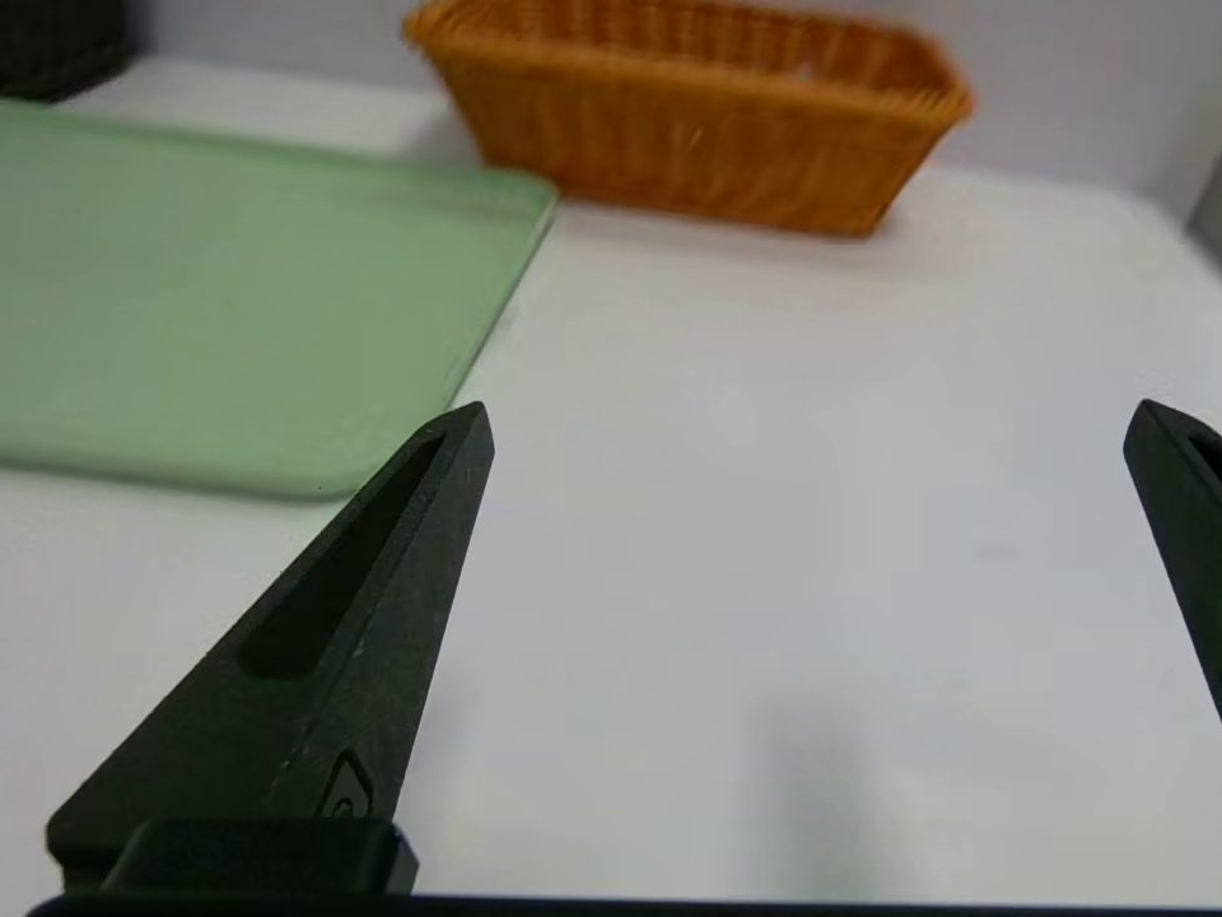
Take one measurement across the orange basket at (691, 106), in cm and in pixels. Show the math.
Real size ≈ 24.9 cm
Opposite edges: (437, 69), (937, 140)
Size in the image = √((937 - 437)² + (140 - 69)²) = 505 px
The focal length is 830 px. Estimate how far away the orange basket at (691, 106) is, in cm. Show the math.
Distance from the camera = focal length · real size / size in the image = 830 · 24.9 / 505 = 40.9 cm
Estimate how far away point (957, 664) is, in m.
0.245
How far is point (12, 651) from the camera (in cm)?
20.8
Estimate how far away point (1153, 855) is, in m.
0.206
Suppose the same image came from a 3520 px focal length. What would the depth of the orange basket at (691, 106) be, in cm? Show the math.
Distance from the camera = focal length · real size / size in the image = 3520 · 24.9 / 505 = 173.6 cm
